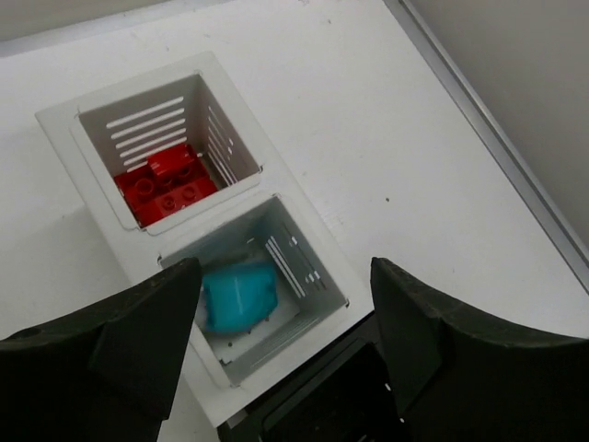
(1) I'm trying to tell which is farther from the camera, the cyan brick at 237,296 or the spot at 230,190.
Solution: The cyan brick at 237,296.
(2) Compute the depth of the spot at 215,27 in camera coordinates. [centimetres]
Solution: 39.0 centimetres.
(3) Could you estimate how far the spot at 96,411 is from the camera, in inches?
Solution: 3.0 inches.
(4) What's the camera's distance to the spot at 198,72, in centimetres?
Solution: 21.9 centimetres.
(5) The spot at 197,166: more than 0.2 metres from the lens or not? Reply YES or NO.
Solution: YES.
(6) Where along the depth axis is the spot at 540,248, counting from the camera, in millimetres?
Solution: 415 millimetres.
